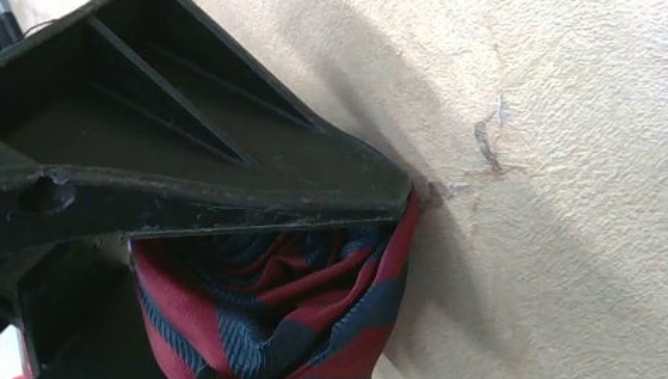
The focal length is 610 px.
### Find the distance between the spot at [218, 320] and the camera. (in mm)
128

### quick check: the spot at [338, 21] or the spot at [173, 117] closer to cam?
spot at [173, 117]

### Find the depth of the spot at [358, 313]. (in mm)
136

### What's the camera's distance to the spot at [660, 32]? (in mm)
103

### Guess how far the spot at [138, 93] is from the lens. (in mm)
128

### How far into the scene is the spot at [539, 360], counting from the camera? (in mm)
137

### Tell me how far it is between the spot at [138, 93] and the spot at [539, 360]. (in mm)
105

